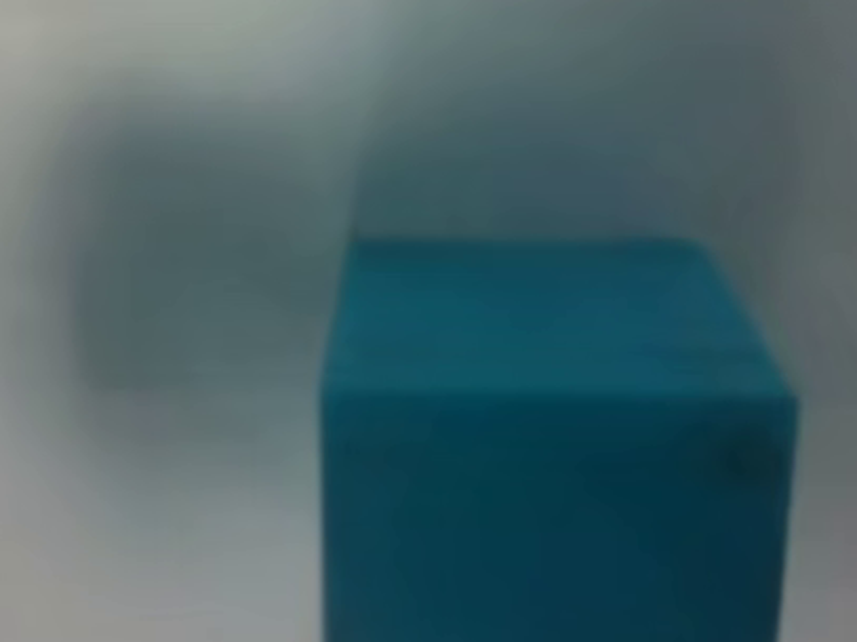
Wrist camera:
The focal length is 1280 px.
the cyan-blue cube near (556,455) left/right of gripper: Right
